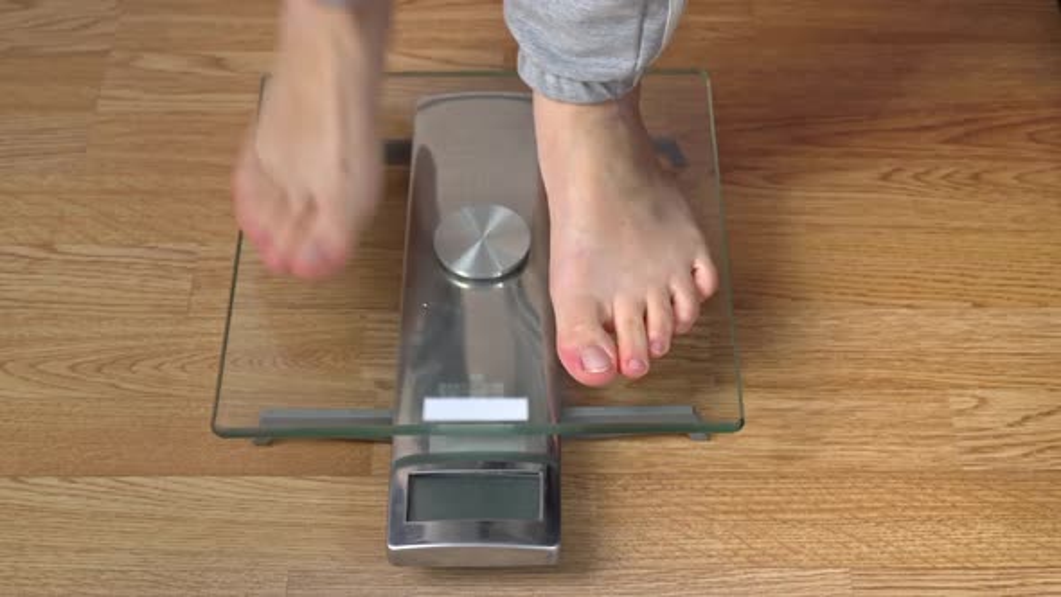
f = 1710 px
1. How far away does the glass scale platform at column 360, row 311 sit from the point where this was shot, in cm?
104.3 cm
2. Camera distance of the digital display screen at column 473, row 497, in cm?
98.0 cm
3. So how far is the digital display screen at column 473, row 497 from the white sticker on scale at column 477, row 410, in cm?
5.0 cm
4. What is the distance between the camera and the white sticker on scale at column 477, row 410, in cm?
97.5 cm
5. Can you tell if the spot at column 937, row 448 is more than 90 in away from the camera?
No
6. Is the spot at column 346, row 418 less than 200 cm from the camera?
Yes
